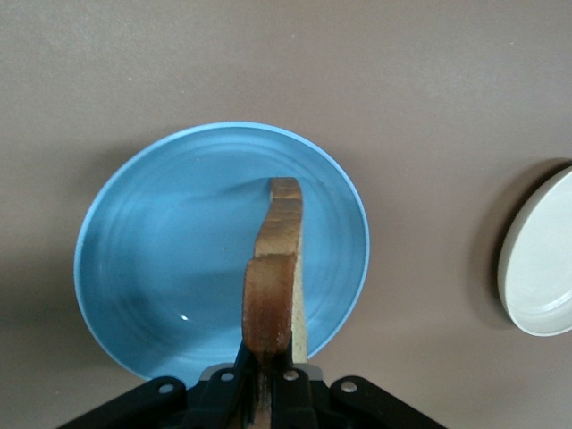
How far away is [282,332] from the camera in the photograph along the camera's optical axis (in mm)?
127

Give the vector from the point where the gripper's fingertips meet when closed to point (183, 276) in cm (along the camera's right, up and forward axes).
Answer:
(-6.4, 2.1, 8.0)

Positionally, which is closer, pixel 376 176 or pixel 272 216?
pixel 272 216

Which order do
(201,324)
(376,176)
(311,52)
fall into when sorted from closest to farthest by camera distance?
(311,52)
(201,324)
(376,176)

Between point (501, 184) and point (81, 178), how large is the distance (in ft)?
1.16

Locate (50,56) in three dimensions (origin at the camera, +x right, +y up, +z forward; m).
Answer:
(-0.133, 0.090, 0.192)

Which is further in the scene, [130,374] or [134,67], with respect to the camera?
[130,374]

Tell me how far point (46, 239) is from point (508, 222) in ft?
1.30

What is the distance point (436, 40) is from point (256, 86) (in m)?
0.15

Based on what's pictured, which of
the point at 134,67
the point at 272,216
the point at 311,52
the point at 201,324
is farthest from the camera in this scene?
the point at 201,324

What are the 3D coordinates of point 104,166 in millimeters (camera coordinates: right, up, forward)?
(-116, 33, 216)

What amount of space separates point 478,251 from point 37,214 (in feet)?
1.22

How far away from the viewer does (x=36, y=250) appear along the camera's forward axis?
0.713 feet

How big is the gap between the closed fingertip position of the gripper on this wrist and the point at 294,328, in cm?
1.6

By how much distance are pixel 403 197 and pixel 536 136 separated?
0.15 meters

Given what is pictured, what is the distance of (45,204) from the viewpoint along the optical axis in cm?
21.2

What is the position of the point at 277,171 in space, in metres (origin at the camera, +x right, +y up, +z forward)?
(-0.008, 0.033, 0.245)

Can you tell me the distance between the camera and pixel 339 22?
237mm

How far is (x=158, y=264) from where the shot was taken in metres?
0.24

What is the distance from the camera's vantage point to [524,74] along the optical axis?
0.30 meters

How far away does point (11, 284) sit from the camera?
219mm

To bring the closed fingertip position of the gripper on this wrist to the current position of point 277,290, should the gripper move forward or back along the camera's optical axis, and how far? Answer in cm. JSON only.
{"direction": "back", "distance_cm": 4.0}

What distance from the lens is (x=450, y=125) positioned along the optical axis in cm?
29.1

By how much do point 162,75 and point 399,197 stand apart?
0.20 meters

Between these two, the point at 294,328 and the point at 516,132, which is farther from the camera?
the point at 516,132

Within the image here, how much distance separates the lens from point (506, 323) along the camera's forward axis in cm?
39.5

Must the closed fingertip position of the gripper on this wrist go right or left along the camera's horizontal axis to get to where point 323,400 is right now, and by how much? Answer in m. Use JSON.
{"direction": "right", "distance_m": 0.022}
